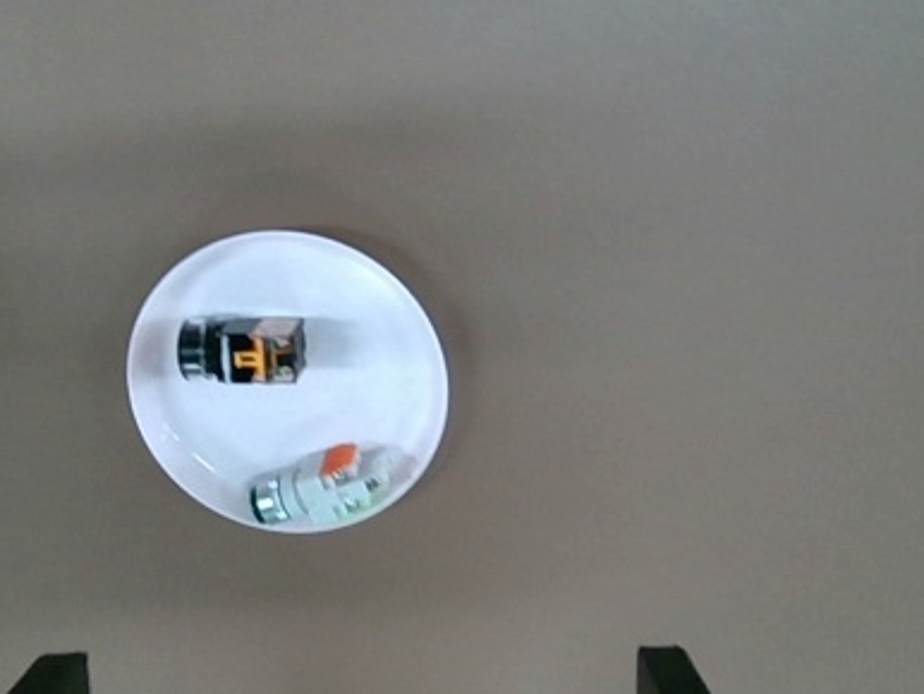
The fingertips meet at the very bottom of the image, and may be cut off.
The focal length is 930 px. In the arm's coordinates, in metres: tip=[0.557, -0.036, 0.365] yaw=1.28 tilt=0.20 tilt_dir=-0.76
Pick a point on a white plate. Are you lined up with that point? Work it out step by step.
White plate: at (367, 386)
Going straight down, the gripper lands at: (458, 240)
Error right in the image ≈ -0.053 m
Error up in the image ≈ -0.086 m
Image right, in the arm's axes = (cos(yaw), sin(yaw)) = (cos(1.28), sin(1.28)) = (0.287, 0.958)
Image up, in the arm's axes = (-sin(yaw), cos(yaw)) = (-0.958, 0.287)
Move = error right * image right + error up * image up = -0.053 * (0.287, 0.958) + (-0.086) * (-0.958, 0.287) = (0.067, -0.075) m
New position = tip + move = (0.557, -0.036) + (0.067, -0.075) = (0.624, -0.111) m
Length of the move = sqrt(0.067^2 + (-0.075)^2) = 0.101 m
Lined up (within 0.02 m)? 0.101 >= 0.02, so no
